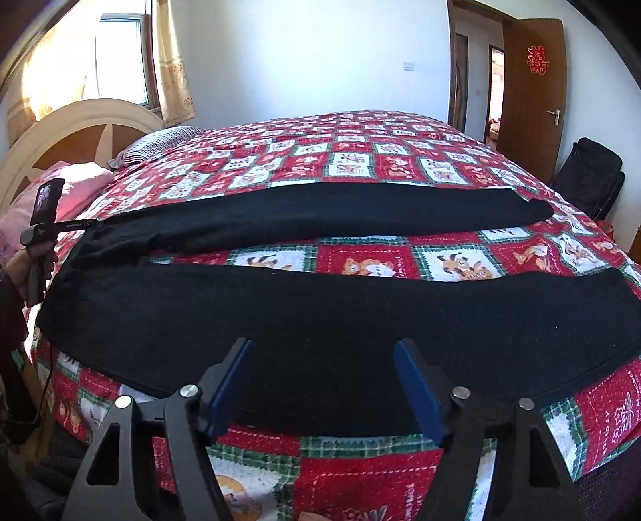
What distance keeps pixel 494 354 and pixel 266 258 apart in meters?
0.216

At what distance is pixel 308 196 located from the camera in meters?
0.310

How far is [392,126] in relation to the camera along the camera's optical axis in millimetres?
812

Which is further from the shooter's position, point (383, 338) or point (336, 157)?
point (336, 157)

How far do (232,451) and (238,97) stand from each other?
257.2 cm

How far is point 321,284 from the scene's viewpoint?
0.201m

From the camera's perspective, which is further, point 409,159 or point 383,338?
point 409,159

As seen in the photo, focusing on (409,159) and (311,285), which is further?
(409,159)

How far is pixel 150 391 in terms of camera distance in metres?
0.151

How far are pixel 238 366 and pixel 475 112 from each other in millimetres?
4613

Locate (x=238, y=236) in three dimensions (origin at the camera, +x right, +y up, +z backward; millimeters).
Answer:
(-92, 42, -254)

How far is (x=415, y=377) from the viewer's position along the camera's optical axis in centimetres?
8.4

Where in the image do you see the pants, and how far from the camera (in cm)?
[321, 312], 18.1 cm

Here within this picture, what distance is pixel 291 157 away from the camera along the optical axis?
51.4 cm

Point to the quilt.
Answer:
(400,160)

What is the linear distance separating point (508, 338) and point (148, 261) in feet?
1.241

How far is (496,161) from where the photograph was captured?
514 mm

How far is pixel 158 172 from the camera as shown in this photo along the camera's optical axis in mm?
608

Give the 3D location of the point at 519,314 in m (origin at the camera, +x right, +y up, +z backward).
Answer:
(0.155, -0.030, -0.147)
